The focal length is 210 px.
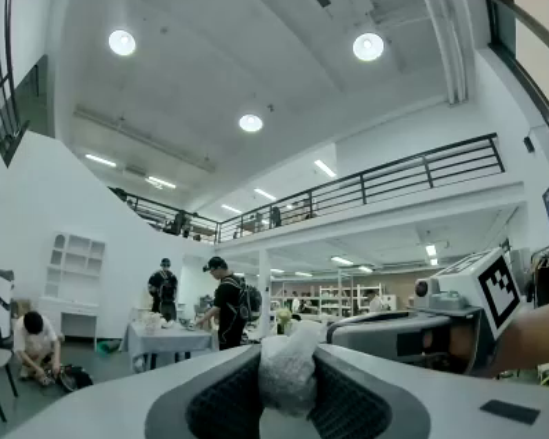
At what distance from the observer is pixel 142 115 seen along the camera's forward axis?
696.1 centimetres

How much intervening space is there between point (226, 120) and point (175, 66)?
2612 millimetres

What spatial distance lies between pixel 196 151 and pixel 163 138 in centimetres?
152.3

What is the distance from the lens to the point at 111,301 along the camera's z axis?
395.5 cm

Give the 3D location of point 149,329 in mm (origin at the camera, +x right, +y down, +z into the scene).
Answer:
(-1352, 1139, 1862)

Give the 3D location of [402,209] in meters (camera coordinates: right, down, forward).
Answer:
(2.717, -0.269, 4.038)

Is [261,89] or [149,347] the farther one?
[261,89]

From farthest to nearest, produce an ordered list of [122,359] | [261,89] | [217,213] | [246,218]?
[217,213] → [246,218] → [261,89] → [122,359]

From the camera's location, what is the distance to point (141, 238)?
5.125 metres

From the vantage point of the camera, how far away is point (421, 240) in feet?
17.433

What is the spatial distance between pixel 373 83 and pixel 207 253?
901.9cm

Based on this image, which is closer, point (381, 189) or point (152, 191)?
point (381, 189)

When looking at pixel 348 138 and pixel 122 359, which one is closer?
pixel 122 359

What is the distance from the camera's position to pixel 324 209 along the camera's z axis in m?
5.809

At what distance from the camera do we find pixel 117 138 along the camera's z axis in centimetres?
780.2

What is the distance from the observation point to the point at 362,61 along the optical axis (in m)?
5.138

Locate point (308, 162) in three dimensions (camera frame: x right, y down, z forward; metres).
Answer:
(1.450, -2.511, 8.930)

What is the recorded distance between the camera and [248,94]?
651.8 centimetres

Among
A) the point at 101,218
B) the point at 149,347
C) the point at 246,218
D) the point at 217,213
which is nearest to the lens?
the point at 149,347

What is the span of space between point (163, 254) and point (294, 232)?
3912 mm

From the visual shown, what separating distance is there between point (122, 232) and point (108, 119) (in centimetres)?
563.1

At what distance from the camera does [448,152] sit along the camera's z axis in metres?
4.059

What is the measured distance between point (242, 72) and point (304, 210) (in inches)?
187.85
